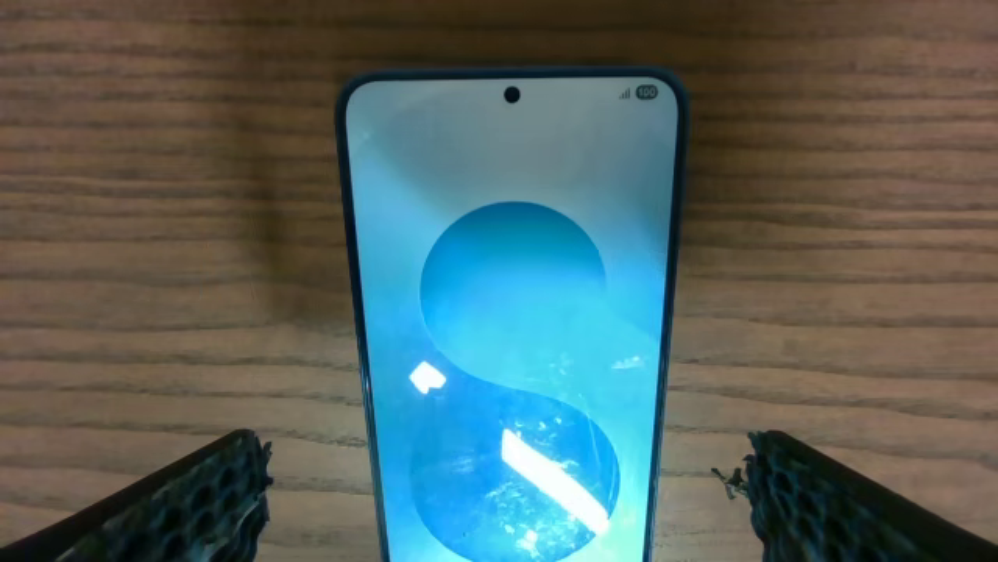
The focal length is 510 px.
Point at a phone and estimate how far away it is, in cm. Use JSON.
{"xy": [510, 166], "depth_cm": 10.9}
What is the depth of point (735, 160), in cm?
12.0
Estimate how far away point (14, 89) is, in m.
0.11
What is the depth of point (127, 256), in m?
0.12
